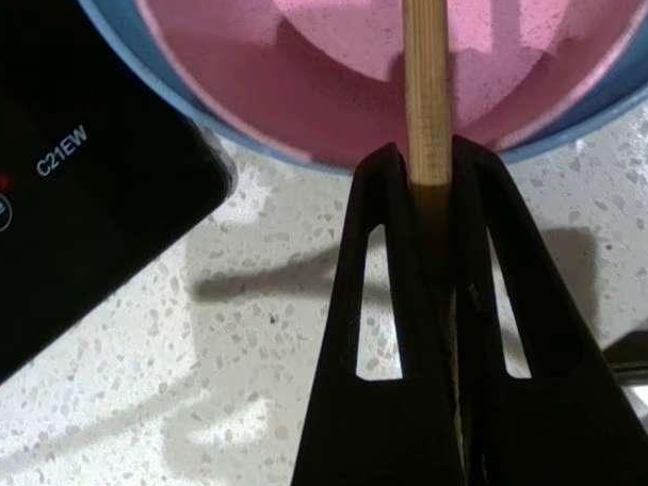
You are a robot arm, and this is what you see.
The estimated depth of pixel column 292, row 201 from the camera is 205 millimetres.
Between pixel column 64, row 214 and pixel column 577, row 167, the one closer to the camera is pixel column 577, row 167.
Compared with pixel column 300, row 86, pixel column 108, row 311 is farther from the lens by 49 millimetres.
The photo places pixel column 480, row 38 at a depth of 174 millimetres.
In camera coordinates, pixel column 39, row 457 has a depth of 247 millimetres.
The Euclidean distance from pixel column 292, row 201 to pixel column 108, row 311 measures 72 millimetres.
